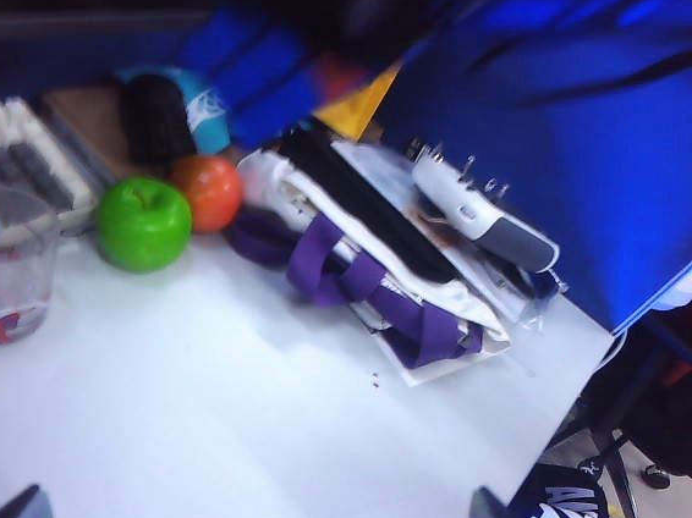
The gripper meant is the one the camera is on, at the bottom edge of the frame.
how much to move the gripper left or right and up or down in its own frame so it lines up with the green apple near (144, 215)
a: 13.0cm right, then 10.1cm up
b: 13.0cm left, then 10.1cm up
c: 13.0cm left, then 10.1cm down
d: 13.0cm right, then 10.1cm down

c

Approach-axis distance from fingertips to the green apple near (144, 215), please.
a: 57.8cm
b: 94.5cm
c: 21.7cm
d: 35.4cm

d

